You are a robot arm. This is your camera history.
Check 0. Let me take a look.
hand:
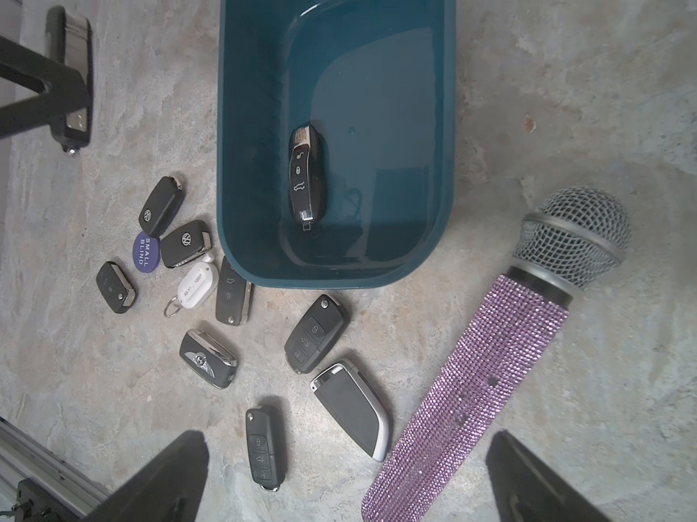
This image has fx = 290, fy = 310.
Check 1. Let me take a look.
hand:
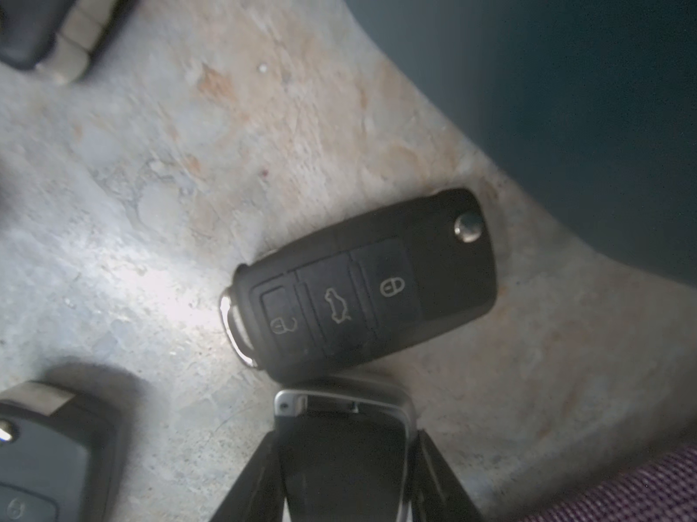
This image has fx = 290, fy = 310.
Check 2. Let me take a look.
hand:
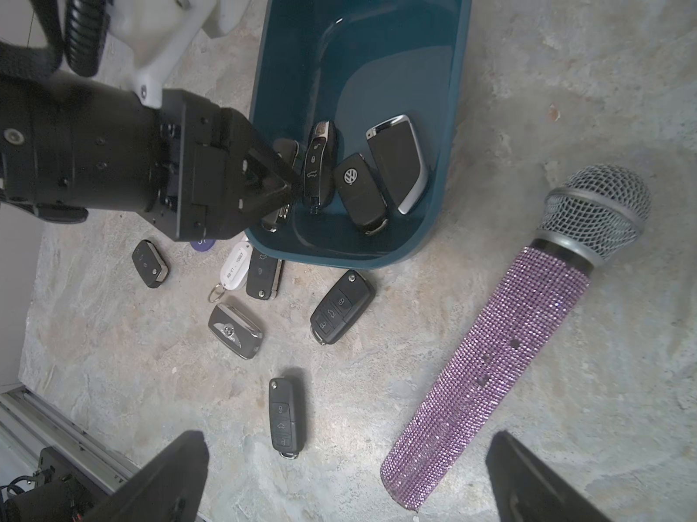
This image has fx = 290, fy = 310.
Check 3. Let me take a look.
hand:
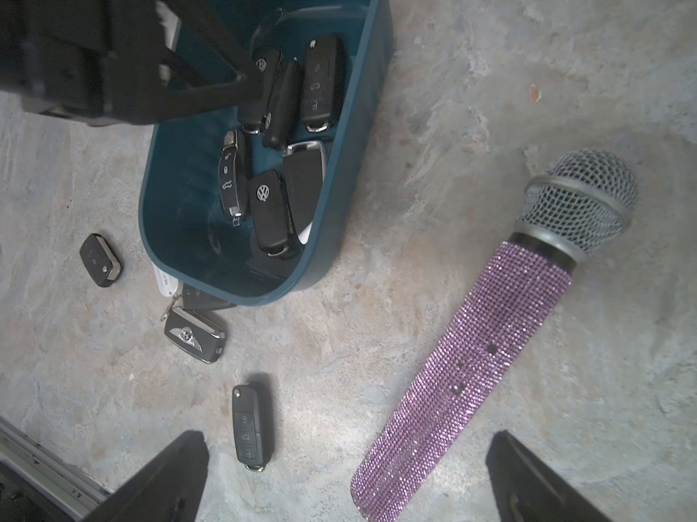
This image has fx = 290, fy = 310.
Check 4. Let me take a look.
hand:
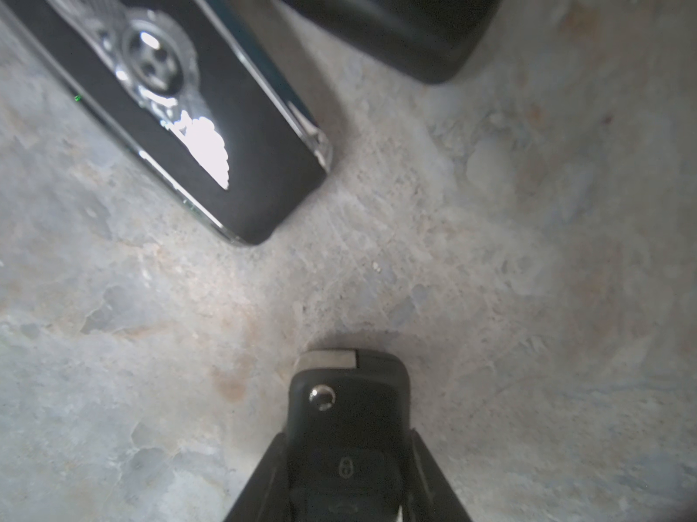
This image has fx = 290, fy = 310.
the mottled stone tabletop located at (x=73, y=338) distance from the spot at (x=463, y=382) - 12cm
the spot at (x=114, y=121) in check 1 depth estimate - 7cm
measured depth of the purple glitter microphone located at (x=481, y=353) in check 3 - 16cm
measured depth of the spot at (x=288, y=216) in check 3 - 25cm
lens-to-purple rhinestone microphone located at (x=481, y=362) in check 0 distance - 17cm
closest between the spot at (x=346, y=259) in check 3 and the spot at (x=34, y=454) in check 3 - the spot at (x=346, y=259) in check 3
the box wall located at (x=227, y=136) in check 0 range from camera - 24cm
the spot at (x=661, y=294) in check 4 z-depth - 9cm
